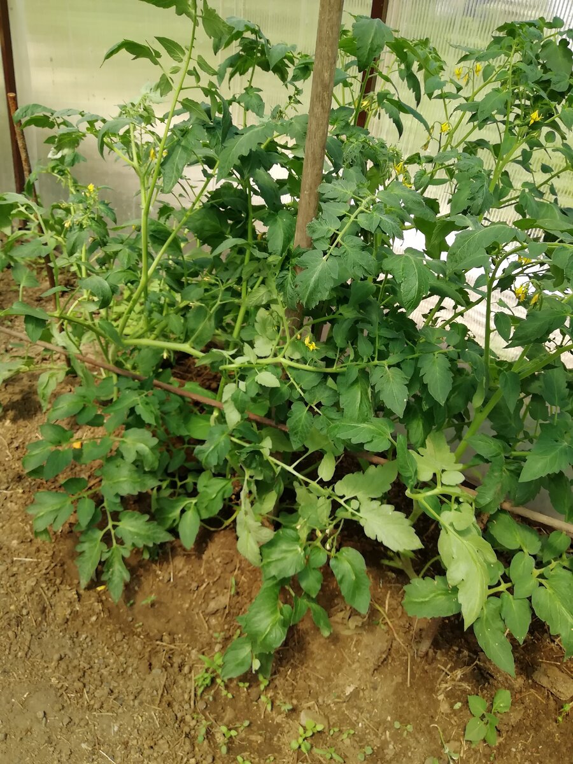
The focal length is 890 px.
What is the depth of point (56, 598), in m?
1.040
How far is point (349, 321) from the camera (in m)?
0.886
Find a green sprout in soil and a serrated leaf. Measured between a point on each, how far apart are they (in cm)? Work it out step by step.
Green sprout in soil: pixel (486, 718), depth ≈ 97.7 cm
Serrated leaf: pixel (465, 562), depth ≈ 82.6 cm
Gap in the image plane ≈ 20.9 cm
Depth gap = 97.7 - 82.6 = 15.1 cm
Total distance = sqrt(gap in the image plane^2 + depth gap^2) = sqrt(20.9^2 + 15.1^2) = 25.8 cm
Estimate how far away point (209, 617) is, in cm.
105.3
